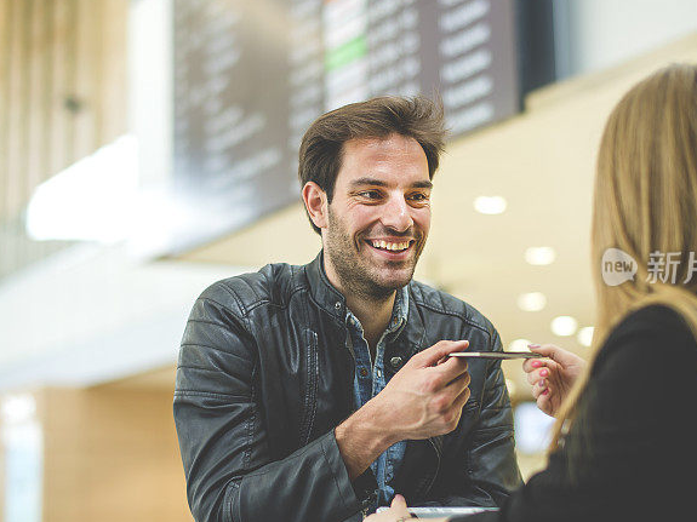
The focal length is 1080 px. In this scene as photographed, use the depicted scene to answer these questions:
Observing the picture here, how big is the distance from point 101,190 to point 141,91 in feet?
11.0

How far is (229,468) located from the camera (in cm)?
154

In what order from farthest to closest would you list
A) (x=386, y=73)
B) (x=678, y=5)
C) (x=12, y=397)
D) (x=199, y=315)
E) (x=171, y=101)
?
(x=12, y=397), (x=171, y=101), (x=386, y=73), (x=678, y=5), (x=199, y=315)

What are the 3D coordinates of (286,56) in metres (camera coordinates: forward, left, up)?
(4.97, 0.28, 0.94)

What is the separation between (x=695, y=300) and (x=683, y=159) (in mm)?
179

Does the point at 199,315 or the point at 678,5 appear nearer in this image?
the point at 199,315

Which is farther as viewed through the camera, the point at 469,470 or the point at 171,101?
the point at 171,101

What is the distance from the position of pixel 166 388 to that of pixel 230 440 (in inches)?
351

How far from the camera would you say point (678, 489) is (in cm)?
107

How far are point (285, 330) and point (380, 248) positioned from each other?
197mm

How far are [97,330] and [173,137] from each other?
4053 mm

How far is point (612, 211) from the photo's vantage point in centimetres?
122

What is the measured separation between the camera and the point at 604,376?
110 centimetres

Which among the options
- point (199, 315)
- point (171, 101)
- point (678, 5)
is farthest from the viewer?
point (171, 101)

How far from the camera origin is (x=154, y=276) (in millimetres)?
8549

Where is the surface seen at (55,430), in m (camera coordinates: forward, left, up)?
(9.70, 2.60, -1.51)

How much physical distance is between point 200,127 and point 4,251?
6606 millimetres

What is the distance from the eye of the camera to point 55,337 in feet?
33.2

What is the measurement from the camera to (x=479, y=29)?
3.89 m

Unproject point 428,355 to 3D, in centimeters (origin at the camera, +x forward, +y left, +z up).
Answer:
(138, -10, -12)

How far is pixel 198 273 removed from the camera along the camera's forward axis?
8082 millimetres

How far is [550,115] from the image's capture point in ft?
13.1
